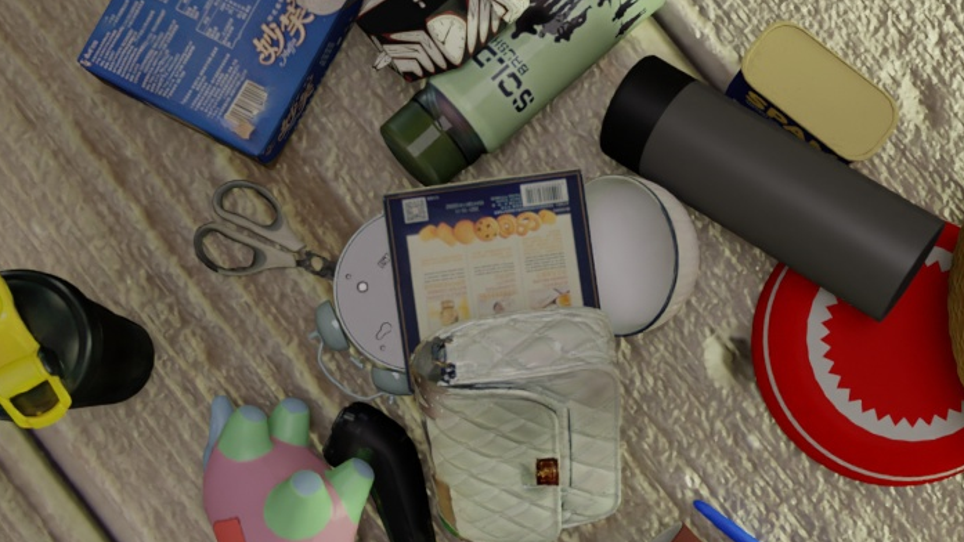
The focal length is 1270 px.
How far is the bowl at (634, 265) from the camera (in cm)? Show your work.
Edge pixels: (627, 175), (650, 330)
True span parallel to the image plane ≈ 11.5 cm
Span in the image = √((650 − 627)² + (330 − 175)²) = 157 px
Distance = focal length × true span / span in the image = 1270 × 11.5 / 157 = 93.0 cm
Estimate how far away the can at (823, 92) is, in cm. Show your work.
Edge pixels: (746, 51), (891, 135)
True span parallel to the image plane ≈ 12.4 cm
Span in the image = √((891 − 746)² + (135 − 51)²) = 168 px
Distance = focal length × true span / span in the image = 1270 × 12.4 / 168 = 93.7 cm
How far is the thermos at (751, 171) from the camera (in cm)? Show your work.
Edge pixels: (611, 97), (915, 274)
True span parallel to the image plane ≈ 25.2 cm
Span in the image = √((915 − 611)² + (274 − 97)²) = 352 px
Distance = focal length × true span / span in the image = 1270 × 25.2 / 352 = 90.9 cm
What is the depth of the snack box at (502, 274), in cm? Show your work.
Edge pixels: (392, 275), (591, 249)
True span parallel to the image plane ≈ 14.3 cm
Span in the image = √((591 − 392)² + (275 − 249)²) = 201 px
Distance = focal length × true span / span in the image = 1270 × 14.3 / 201 = 90.4 cm
